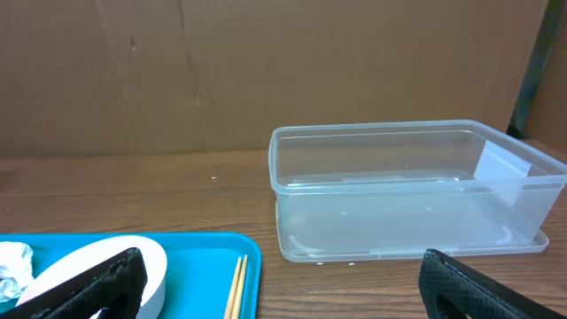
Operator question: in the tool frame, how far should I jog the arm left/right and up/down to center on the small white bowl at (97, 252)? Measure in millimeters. 191 mm to the left and 140 mm down.
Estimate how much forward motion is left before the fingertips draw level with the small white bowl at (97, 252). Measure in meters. 0.156 m.
